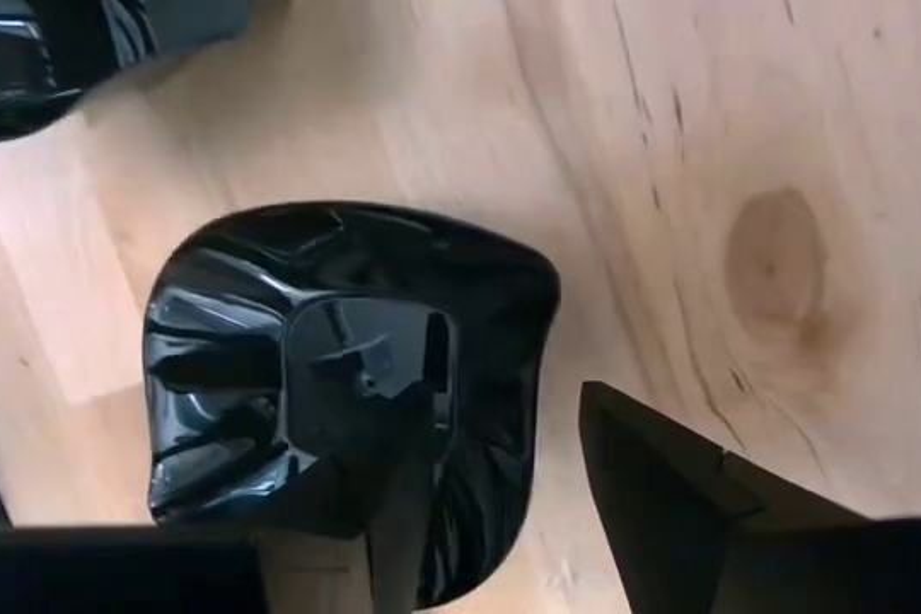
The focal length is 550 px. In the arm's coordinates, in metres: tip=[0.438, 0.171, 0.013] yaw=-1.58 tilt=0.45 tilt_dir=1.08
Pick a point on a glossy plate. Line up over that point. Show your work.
Glossy plate: at (340, 401)
Where the gripper would land: (515, 402)
Offset right in the image ~ -0.028 m
Offset up in the image ~ 0.002 m
Image right, in the arm's axes = (cos(yaw), sin(yaw)) = (cos(-1.58), sin(-1.58)) = (-0.009, -1.000)
Image up, in the arm's axes = (-sin(yaw), cos(yaw)) = (1.000, -0.009)
Move = offset right * image right + offset up * image up = -0.028 * (-0.009, -1.000) + 0.002 * (1.000, -0.009) = (0.002, 0.028) m
Goal = tip + move = (0.438, 0.171) + (0.002, 0.028) = (0.440, 0.199) m
Distance to move = sqrt(0.002**2 + 0.028**2) = 0.028 m
Already lined up (within 0.02 m)? 0.028 >= 0.02, so no
